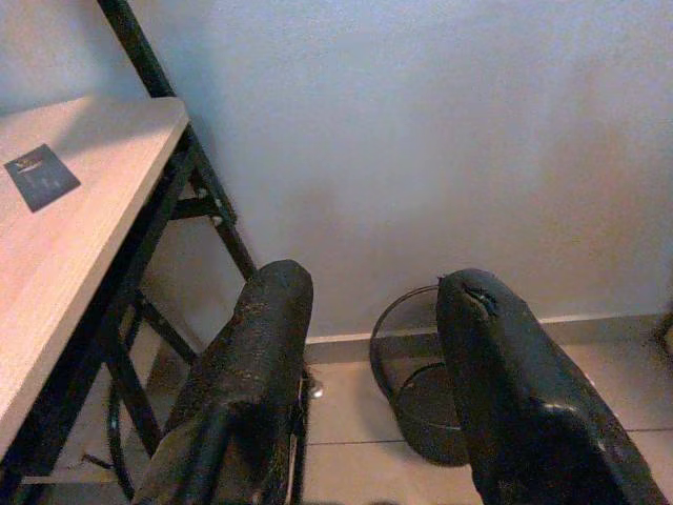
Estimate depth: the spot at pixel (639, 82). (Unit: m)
Looks like 0.505m.

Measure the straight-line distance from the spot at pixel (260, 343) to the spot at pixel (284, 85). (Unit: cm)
roughly 49.8cm

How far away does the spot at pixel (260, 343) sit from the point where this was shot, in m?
Its depth is about 0.066m.

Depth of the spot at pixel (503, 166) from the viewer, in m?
The camera is 0.592m from the spot at pixel (503, 166).

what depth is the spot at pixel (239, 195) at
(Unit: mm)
About 634mm from the camera.

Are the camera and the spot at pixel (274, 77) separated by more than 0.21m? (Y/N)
Y

